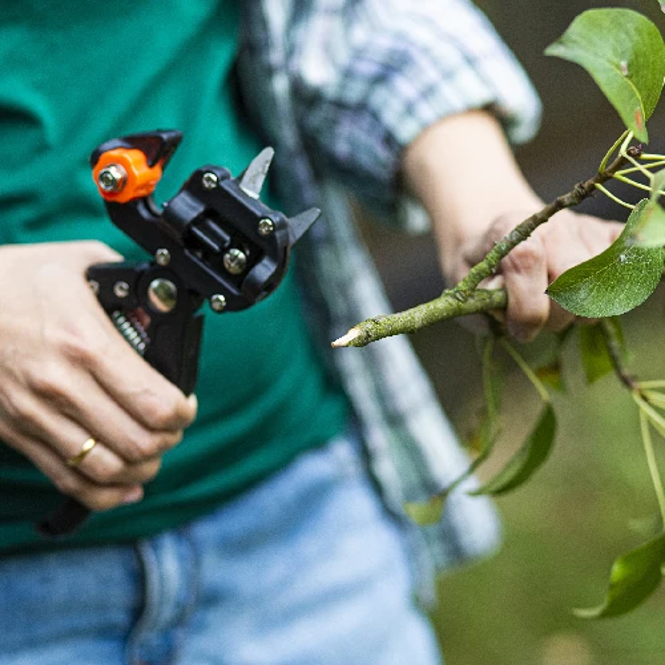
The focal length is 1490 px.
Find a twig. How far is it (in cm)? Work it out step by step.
Position in the image: (468, 286)
Endpoints: (333, 345), (633, 156)
Size in the image = √((633 − 333)² + (345 − 156)²) = 355 px
Physical size ≈ 16.1 cm
Depth = focal length × physical size / size in the image = 1490 × 16.1 / 355 = 67.6 cm
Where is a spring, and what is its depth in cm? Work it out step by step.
Position in the image: (131, 331)
Endpoints: (115, 311), (145, 349)
Size in the image = √((145 − 115)² + (349 − 311)²) = 48 px
Physical size ≈ 2.5 cm
Depth = focal length × physical size / size in the image = 1490 × 2.5 / 48 = 77.6 cm
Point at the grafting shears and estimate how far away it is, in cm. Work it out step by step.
Position in the image: (185, 258)
Endpoints: (65, 533), (217, 166)
Size in the image = √((217 − 65)² + (533 − 166)²) = 397 px
Physical size ≈ 20.1 cm
Depth = focal length × physical size / size in the image = 1490 × 20.1 / 397 = 75.4 cm
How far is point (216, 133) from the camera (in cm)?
96.1
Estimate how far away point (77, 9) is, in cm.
90.0
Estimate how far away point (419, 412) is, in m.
1.136
